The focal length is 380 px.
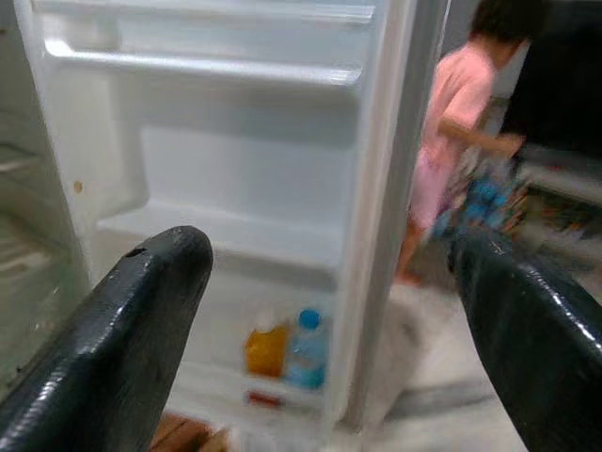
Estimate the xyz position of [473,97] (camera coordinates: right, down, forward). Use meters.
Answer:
(0.502, -0.356, 1.086)

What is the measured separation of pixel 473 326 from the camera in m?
0.089

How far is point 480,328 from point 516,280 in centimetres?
1.8

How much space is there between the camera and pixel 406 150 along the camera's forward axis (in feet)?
1.397

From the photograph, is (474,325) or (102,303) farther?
(474,325)

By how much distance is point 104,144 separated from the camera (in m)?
0.524

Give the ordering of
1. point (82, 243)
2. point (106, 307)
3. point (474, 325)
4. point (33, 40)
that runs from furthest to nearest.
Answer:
1. point (82, 243)
2. point (33, 40)
3. point (474, 325)
4. point (106, 307)

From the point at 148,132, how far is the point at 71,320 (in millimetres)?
518

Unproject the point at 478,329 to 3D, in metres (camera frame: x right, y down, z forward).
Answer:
(0.041, 0.025, 0.086)

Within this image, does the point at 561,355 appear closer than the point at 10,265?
Yes

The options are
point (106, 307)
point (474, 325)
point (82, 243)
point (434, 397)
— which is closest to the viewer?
point (106, 307)

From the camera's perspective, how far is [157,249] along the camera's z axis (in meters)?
0.078

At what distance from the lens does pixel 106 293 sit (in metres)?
0.065

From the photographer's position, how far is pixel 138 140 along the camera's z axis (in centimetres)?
53.7

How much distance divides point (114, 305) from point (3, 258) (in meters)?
0.685

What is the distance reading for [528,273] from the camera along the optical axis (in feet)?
0.235

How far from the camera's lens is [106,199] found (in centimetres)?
54.6

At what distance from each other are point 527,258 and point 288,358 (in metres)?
0.510

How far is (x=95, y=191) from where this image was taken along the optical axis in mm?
529

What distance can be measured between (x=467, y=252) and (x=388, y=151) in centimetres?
33.2

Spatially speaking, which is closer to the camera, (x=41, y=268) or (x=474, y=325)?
(x=474, y=325)

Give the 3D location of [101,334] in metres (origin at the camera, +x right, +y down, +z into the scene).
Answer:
(-0.031, 0.018, 0.059)

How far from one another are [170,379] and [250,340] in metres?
0.503
